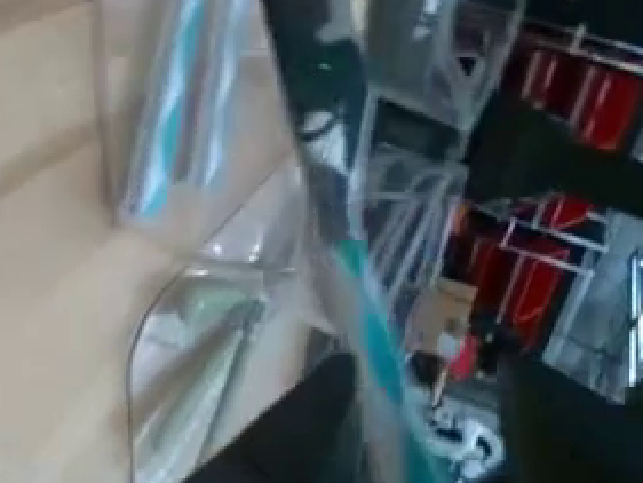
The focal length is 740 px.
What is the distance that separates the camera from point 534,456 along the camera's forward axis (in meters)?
0.09

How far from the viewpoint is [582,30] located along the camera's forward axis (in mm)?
3947

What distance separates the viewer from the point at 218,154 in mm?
355

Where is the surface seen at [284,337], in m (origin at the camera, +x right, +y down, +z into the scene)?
(-0.029, 0.079, 0.613)

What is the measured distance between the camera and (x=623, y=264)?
460.7cm

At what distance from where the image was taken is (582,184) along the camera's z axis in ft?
1.68

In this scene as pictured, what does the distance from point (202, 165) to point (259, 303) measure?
0.18 m

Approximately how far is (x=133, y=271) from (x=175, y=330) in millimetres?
71

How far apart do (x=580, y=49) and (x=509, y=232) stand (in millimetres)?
1159

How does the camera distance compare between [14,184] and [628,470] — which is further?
[14,184]

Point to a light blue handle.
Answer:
(392, 436)

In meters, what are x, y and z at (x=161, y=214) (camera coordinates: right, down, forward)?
(-0.067, -0.012, 0.318)

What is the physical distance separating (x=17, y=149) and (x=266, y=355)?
378mm

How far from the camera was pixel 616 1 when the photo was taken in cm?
390.1

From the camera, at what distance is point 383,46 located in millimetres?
506

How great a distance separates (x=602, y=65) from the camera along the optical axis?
12.936 feet

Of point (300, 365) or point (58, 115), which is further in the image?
point (300, 365)

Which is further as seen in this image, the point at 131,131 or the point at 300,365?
the point at 300,365
